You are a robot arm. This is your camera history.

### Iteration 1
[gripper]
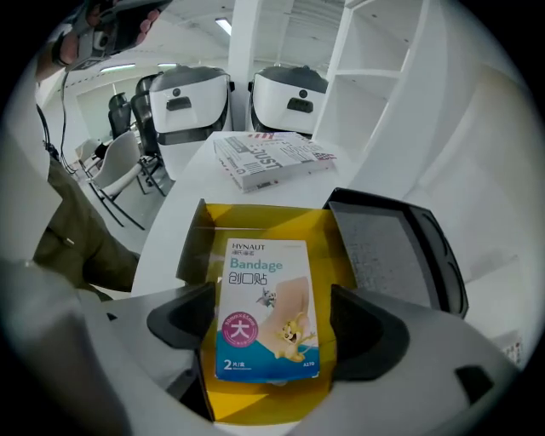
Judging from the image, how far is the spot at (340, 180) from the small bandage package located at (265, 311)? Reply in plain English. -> The vector from the spot at (340, 180) to the small bandage package located at (265, 311) has a length of 0.301 metres.
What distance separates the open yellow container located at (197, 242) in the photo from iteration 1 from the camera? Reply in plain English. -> The open yellow container located at (197, 242) in the photo from iteration 1 sits 0.113 metres from the camera.
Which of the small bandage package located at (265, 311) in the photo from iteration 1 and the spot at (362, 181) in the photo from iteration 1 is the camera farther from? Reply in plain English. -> As for the small bandage package located at (265, 311) in the photo from iteration 1 and the spot at (362, 181) in the photo from iteration 1, the farther away is the spot at (362, 181) in the photo from iteration 1.

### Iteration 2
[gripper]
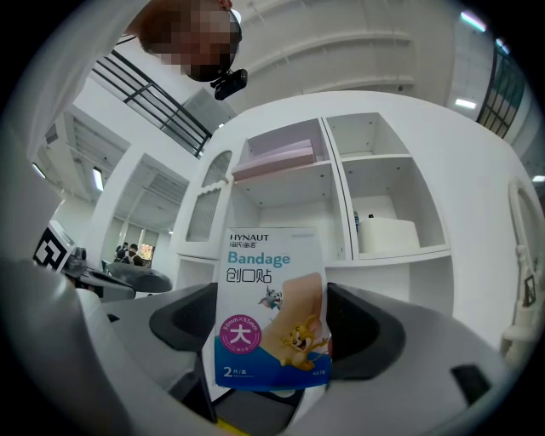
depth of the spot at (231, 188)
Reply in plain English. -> The spot at (231, 188) is at a depth of 0.511 metres.
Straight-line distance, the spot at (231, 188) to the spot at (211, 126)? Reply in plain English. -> Between the spot at (231, 188) and the spot at (211, 126), the distance is 4.721 metres.
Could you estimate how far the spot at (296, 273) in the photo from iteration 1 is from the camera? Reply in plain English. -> The camera is separated from the spot at (296, 273) in the photo from iteration 1 by 0.122 metres.
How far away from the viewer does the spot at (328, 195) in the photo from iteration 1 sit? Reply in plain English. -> The camera is separated from the spot at (328, 195) in the photo from iteration 1 by 0.240 metres.
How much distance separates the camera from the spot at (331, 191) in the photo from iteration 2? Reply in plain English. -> The spot at (331, 191) in the photo from iteration 2 is at a depth of 0.520 metres.
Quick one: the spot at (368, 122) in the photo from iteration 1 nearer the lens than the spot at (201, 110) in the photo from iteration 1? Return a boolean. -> true
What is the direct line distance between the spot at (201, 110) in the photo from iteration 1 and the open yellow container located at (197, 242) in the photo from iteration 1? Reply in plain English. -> As the crow flies, the spot at (201, 110) in the photo from iteration 1 to the open yellow container located at (197, 242) in the photo from iteration 1 is 0.913 metres.
